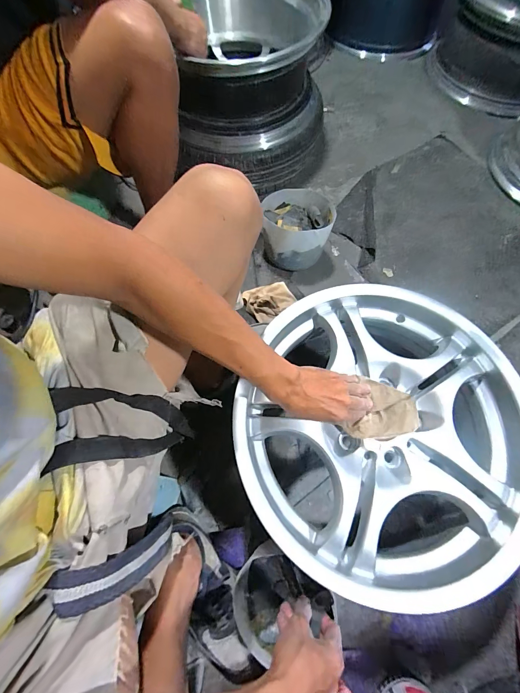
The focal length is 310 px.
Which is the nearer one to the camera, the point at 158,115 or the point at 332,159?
the point at 158,115

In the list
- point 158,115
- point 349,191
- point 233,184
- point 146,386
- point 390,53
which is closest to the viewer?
point 233,184

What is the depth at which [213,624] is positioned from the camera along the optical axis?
0.547 metres

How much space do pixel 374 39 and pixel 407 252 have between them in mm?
1070

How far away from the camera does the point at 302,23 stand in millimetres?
876

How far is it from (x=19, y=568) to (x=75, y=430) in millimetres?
111

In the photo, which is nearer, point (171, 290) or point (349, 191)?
point (171, 290)

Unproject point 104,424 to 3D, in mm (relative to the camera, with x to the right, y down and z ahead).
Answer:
(-171, 84, 353)

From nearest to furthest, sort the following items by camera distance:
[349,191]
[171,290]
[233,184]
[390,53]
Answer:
[171,290] < [233,184] < [349,191] < [390,53]

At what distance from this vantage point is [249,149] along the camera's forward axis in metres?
0.807

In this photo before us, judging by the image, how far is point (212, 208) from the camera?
1.104 feet

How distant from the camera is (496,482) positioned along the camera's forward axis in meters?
0.463

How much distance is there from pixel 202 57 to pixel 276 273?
0.502 metres

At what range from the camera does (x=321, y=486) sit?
641 millimetres

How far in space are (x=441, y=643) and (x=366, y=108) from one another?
4.851 feet

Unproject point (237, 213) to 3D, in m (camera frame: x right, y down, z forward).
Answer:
(-0.025, -0.152, 0.343)

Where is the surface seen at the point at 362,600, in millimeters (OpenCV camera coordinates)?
(129, 315, 410)

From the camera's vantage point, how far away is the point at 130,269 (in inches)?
10.34

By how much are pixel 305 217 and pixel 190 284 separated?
555 millimetres

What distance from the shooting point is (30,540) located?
11.36 inches

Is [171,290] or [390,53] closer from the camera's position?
[171,290]

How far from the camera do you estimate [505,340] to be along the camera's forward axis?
717 millimetres

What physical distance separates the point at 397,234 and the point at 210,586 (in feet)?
2.967
